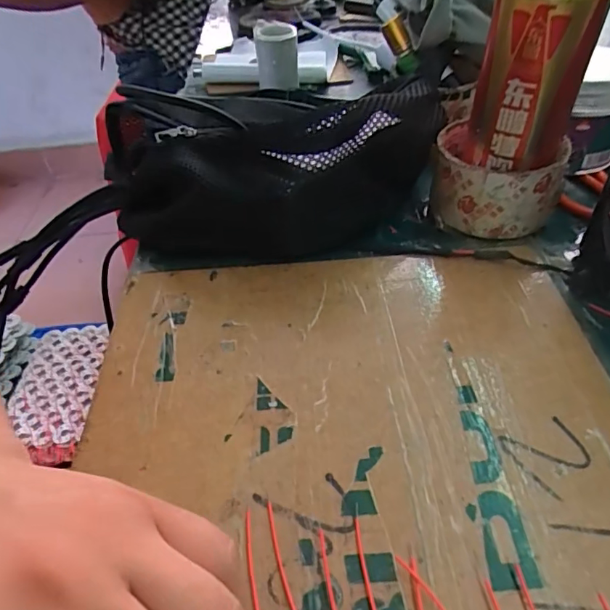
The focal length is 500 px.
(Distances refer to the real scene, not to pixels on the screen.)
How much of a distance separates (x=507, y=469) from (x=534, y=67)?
20.5 cm

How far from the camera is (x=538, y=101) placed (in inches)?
10.92

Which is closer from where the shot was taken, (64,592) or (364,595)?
(64,592)

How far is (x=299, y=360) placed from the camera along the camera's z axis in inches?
10.48

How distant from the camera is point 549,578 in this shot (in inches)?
7.34

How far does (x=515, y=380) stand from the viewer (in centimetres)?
25.0

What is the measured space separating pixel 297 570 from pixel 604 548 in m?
0.12

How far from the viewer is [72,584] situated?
120 millimetres

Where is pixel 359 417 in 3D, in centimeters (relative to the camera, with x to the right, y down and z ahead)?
(2.6, 5.4, 24.0)

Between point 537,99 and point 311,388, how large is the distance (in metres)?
0.20

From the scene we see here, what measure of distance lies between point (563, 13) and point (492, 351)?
173 mm

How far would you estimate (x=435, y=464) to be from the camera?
0.22 m

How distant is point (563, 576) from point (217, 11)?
2.749 ft

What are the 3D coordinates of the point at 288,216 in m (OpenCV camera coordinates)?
(-0.010, -0.055, 0.308)

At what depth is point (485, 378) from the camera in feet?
0.82

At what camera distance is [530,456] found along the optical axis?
0.724 feet

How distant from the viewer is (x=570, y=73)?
0.889ft

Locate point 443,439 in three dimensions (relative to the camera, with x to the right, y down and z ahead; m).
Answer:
(0.063, 0.062, 0.229)

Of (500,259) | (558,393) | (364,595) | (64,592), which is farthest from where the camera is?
(500,259)

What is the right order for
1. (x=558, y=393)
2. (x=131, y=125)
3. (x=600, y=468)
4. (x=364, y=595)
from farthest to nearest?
(x=131, y=125) → (x=558, y=393) → (x=600, y=468) → (x=364, y=595)

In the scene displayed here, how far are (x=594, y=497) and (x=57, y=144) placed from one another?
6.438ft

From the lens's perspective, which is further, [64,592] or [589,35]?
[589,35]
